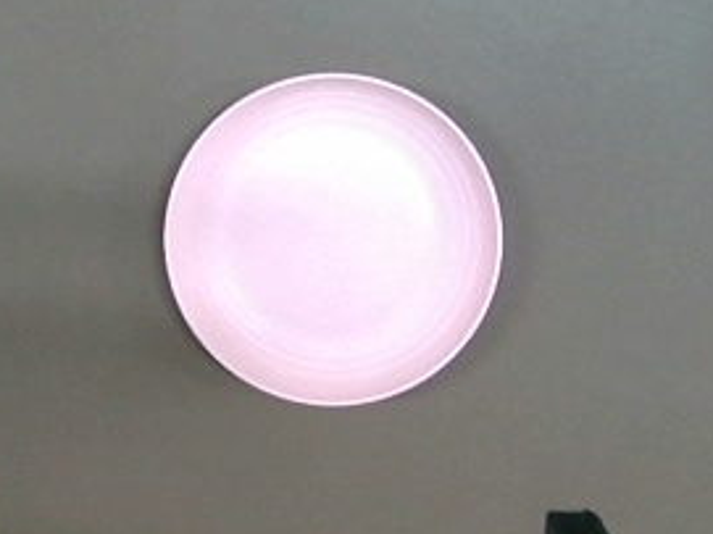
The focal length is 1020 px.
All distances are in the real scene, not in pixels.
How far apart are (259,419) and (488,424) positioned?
0.461ft

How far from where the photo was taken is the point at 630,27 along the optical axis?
0.588 meters

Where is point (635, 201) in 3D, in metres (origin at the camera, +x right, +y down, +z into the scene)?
(0.165, -0.040, 0.610)

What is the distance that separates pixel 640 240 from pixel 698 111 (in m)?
0.083

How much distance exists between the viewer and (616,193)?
1.998 feet

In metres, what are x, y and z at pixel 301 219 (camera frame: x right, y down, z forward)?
(-0.033, -0.029, 0.605)

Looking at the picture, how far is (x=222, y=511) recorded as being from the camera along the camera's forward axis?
65.2 centimetres

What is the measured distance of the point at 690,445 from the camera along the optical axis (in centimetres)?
64.2

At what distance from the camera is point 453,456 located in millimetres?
643

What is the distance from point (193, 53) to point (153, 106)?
0.130ft

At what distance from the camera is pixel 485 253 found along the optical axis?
1.960 ft

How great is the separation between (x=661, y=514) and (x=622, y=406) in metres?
0.074

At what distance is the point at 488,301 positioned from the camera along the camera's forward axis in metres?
0.600

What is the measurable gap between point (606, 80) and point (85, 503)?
16.25 inches

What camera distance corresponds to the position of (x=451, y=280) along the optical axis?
1.991ft

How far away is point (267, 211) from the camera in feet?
1.983

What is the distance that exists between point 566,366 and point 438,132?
0.166m

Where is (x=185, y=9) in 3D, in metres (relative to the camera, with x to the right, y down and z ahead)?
(-0.101, -0.152, 0.586)
